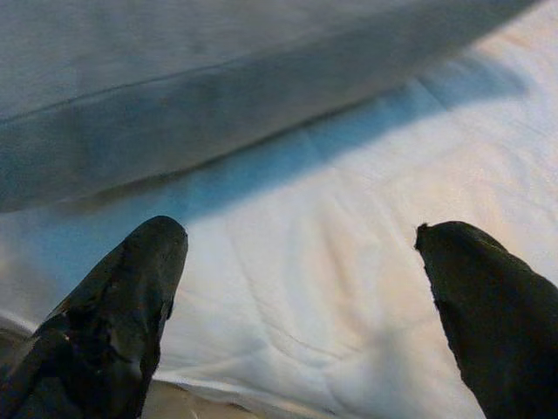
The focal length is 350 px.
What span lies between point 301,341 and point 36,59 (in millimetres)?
201

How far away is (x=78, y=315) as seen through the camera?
0.061 metres

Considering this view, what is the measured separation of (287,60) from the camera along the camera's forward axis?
0.561ft

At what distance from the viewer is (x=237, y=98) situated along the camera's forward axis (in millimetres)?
176

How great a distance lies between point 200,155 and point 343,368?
0.512 ft

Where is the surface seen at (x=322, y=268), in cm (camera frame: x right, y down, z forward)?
(2.7, 3.9, 22.6)

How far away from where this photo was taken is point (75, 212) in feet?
0.823

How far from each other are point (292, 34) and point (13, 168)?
0.138 metres

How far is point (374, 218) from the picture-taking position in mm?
235

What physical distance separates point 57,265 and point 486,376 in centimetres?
26.4

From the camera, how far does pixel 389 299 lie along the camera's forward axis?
21.7 cm

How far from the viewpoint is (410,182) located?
24.6 centimetres

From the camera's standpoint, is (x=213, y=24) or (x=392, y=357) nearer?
(x=213, y=24)

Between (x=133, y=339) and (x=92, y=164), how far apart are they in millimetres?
127

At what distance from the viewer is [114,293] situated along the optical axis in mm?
66

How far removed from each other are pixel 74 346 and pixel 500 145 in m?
0.285

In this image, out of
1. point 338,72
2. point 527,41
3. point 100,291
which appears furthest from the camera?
point 527,41

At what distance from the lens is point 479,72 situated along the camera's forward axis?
0.291m

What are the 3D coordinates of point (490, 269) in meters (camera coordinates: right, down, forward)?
(0.045, 0.013, 0.074)

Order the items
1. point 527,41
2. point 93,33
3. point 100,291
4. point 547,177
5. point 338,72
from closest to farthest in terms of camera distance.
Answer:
point 100,291
point 93,33
point 338,72
point 547,177
point 527,41

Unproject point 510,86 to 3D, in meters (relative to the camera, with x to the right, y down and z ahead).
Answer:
(0.185, -0.097, 0.281)

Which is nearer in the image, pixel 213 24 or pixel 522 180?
pixel 213 24

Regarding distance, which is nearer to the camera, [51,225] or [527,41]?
[51,225]
